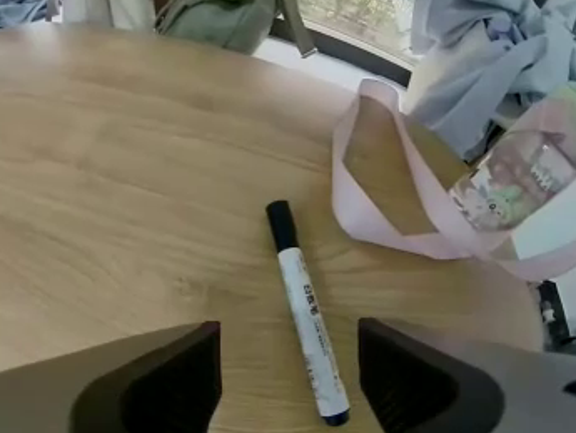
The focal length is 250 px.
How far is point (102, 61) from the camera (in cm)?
25.5
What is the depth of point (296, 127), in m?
0.27
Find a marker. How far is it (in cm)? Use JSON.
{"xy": [319, 361], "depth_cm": 12.7}
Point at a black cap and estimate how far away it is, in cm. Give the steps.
Position in the image: (282, 228)
Endpoints: (275, 201), (288, 248)
Span in pixels = √((288 - 275)² + (248 - 201)²) = 49 px
True span ≈ 3.5 cm
Distance from the camera = focal length · true span / span in pixels = 250 · 3.5 / 49 = 17.9 cm
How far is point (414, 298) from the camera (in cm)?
18.1
